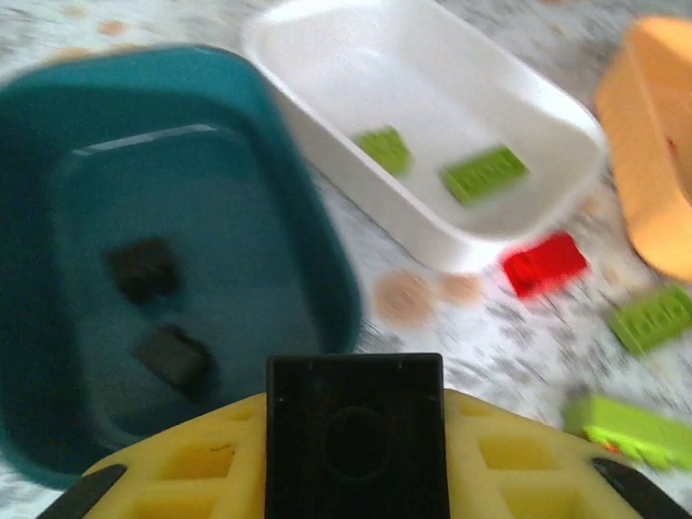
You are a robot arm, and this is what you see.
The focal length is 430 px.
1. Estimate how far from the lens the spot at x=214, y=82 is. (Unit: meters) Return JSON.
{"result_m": 0.29}
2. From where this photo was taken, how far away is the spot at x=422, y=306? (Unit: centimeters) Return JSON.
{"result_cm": 28}
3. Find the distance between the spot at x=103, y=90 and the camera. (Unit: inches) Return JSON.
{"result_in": 11}
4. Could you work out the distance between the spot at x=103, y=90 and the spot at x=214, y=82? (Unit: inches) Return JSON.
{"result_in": 3}
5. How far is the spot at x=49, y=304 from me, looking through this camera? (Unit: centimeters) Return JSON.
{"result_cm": 24}
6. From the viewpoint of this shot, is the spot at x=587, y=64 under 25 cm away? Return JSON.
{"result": false}
